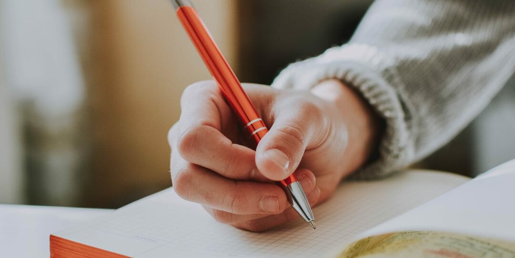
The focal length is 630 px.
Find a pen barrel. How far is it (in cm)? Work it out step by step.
Position in the image: (224, 77)
Endpoints: (176, 1), (289, 184)
Size in pixels = sqrt((289 - 176)^2 + (184 - 1)^2) = 215 px
Physical size ≈ 10.3 cm
Distance = focal length * physical size / size in pixels = 630 * 10.3 / 215 = 30.2 cm
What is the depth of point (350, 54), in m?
0.414
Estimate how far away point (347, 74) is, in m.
0.395
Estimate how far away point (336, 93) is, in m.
0.390
